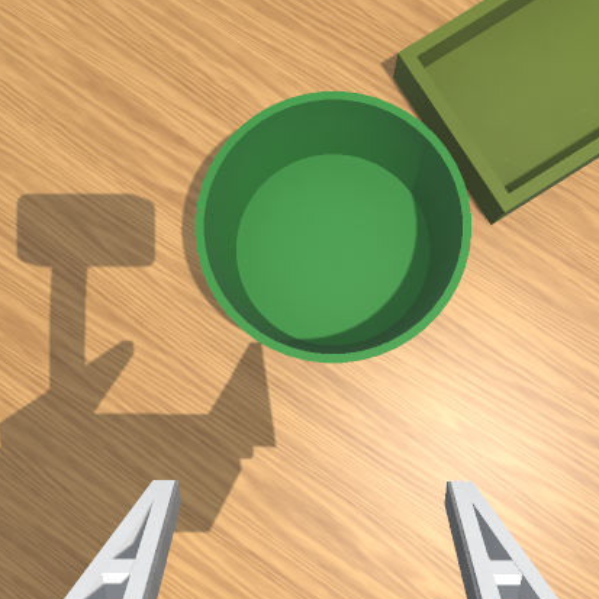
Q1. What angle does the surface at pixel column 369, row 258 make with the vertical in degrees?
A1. 90°.

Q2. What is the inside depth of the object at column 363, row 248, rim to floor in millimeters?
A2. 64mm.

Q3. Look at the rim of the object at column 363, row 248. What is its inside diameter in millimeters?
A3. 124mm.

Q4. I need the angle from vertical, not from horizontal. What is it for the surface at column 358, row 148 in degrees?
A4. 10°.

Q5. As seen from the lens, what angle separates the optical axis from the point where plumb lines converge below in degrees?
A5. 7°.

